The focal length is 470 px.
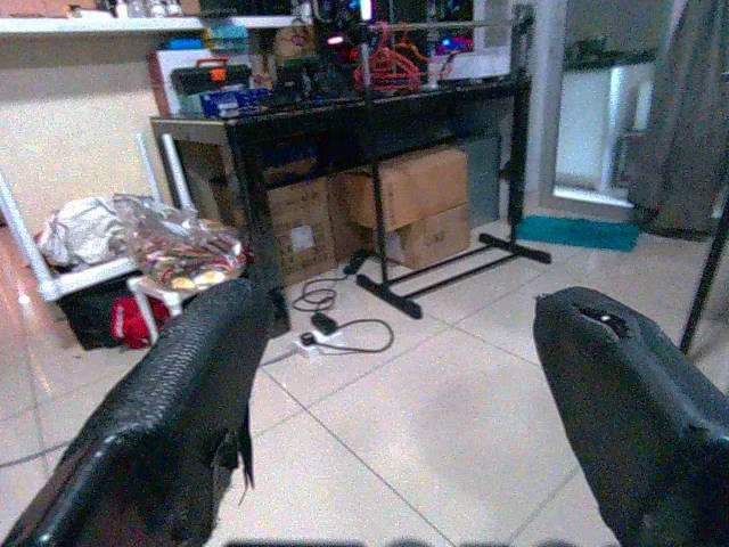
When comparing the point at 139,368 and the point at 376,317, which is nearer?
the point at 139,368

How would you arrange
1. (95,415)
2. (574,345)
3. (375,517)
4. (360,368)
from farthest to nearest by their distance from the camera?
1. (360,368)
2. (375,517)
3. (574,345)
4. (95,415)

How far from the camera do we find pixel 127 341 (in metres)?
1.455

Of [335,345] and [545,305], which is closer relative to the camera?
[545,305]

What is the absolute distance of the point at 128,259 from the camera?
147.7 centimetres

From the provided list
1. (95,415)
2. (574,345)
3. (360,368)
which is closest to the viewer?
(95,415)

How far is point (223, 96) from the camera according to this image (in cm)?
153.0

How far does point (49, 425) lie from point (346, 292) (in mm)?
950

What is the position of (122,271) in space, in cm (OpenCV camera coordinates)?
(-77.7, 0.2, 145.5)

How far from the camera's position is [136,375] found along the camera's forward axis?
2.73 inches

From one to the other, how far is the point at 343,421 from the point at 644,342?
1104 mm

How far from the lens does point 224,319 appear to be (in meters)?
0.078

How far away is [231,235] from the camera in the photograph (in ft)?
4.426

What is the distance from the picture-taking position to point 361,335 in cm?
143.3

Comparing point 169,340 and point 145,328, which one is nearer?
point 169,340

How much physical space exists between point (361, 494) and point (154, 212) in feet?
3.016

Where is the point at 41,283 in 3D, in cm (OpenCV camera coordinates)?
(-95.5, 3.5, 134.7)

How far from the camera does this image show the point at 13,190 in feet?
4.968

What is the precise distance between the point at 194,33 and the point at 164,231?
0.856 metres

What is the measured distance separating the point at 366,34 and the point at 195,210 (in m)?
0.684

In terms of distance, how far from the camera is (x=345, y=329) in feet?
4.815

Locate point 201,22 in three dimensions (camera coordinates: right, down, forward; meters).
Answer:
(-0.580, -0.852, 1.591)

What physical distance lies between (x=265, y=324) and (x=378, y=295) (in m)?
1.537
